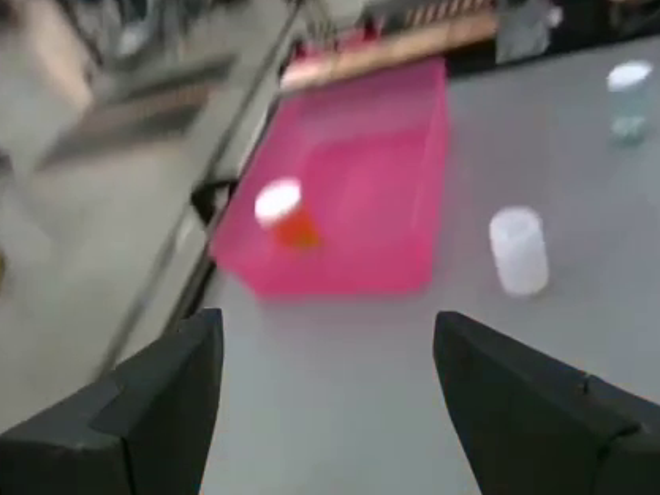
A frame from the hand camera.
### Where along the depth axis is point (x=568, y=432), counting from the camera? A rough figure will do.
7 centimetres.

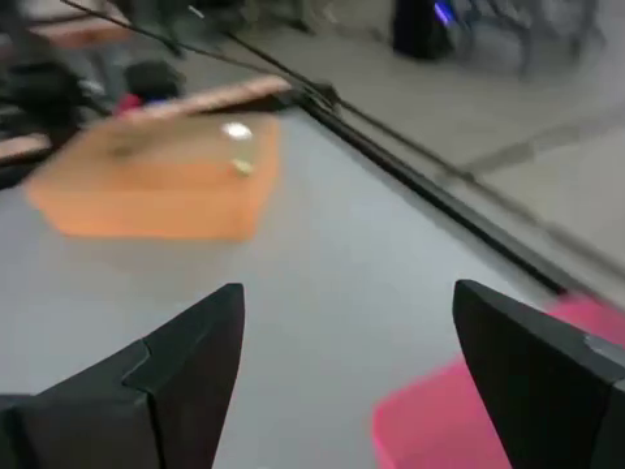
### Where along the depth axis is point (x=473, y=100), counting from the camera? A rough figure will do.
242 centimetres.

